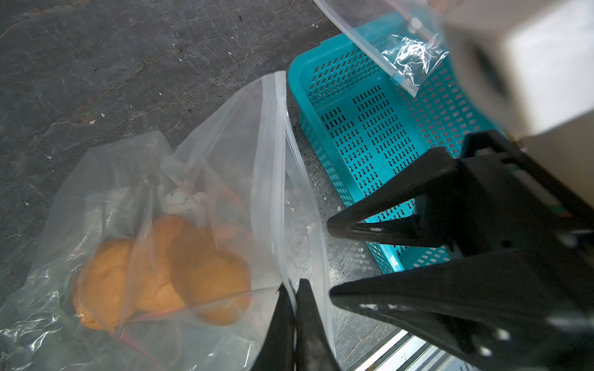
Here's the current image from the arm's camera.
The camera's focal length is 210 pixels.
**Estimate the wrinkled orange potato at 100,302's real width, not how big it looks in the image. Answer in cm. Digits only.**
5.8

**Give me the depth of the wrinkled orange potato at 100,302. Answer in cm. Digits only.**
21.7

